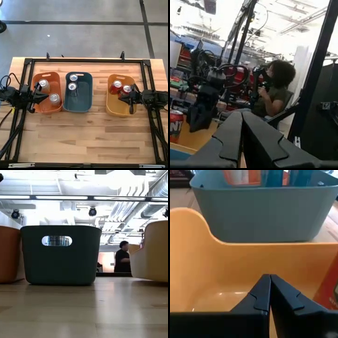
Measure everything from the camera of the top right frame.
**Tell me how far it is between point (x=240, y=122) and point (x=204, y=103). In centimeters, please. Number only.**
51.6

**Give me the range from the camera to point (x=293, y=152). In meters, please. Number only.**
0.065

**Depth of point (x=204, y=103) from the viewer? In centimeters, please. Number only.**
58.3

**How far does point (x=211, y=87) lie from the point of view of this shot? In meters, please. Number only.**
0.590

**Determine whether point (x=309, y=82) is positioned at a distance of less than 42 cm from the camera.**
No.

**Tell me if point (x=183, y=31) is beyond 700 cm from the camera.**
No.

